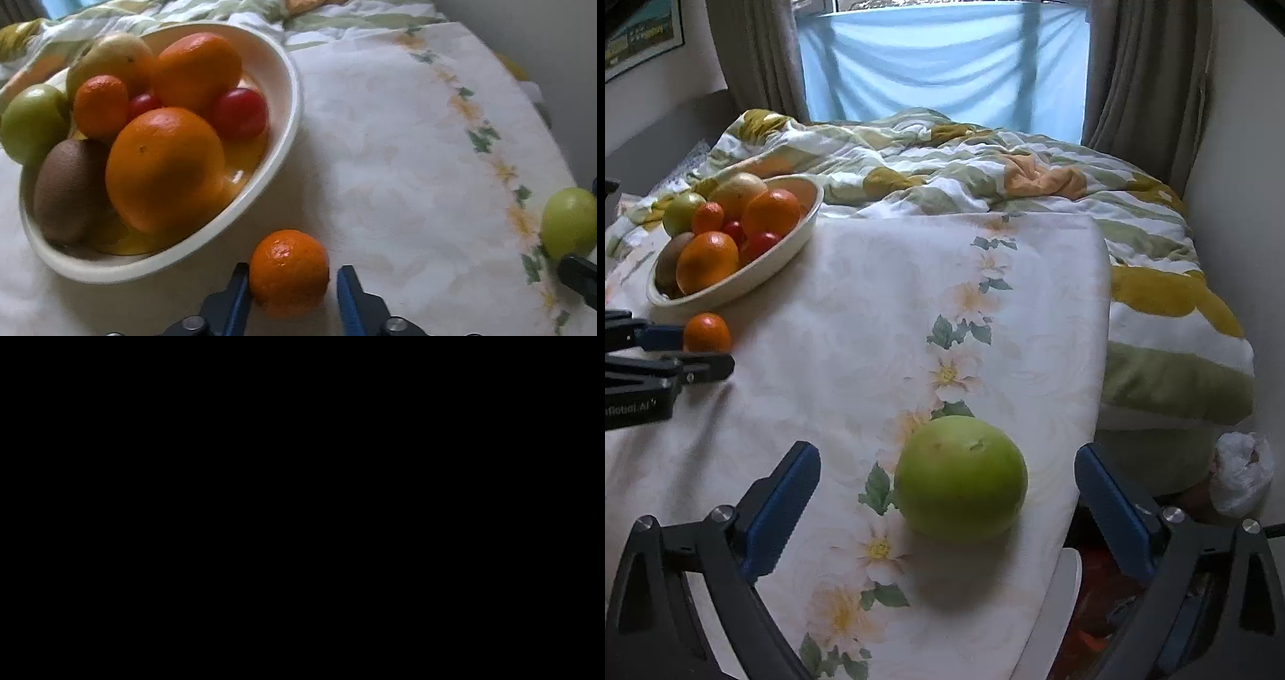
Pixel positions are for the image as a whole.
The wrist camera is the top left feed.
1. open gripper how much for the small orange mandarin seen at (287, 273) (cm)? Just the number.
3.1
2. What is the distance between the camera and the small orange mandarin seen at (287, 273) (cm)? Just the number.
9.9
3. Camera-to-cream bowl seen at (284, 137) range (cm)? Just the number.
12.4
